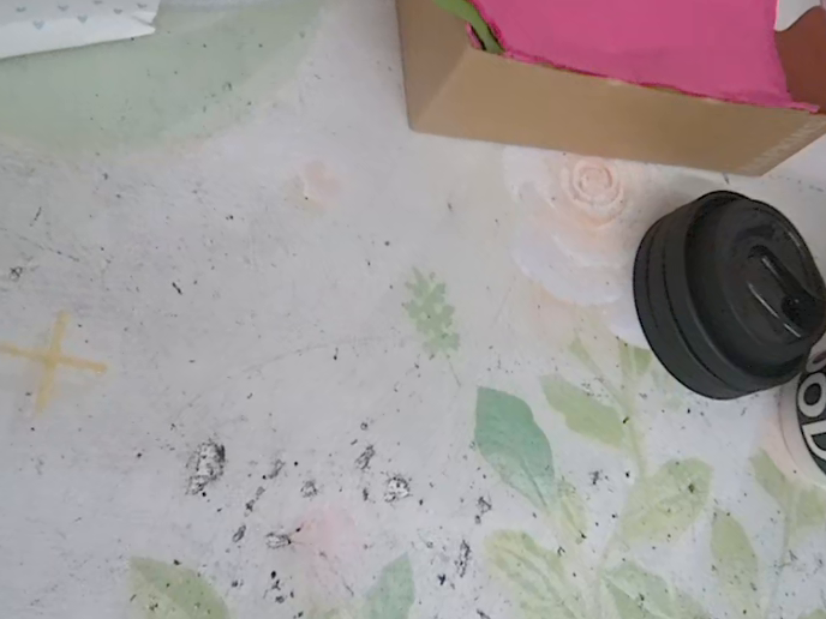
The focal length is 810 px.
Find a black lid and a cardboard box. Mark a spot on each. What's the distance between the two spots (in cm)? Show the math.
Black lid: pixel (729, 278), depth ≈ 35.1 cm
Cardboard box: pixel (472, 94), depth ≈ 32.1 cm
Offset in the image plane ≈ 13.0 cm
Depth offset = 35.1 - 32.1 = 3.0 cm
Total distance = sqrt(offset in the image plane^2 + depth offset^2) = sqrt(13.0^2 + 3.0^2) = 13.3 cm
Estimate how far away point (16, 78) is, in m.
0.277
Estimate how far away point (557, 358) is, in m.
0.348
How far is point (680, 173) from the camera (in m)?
0.408
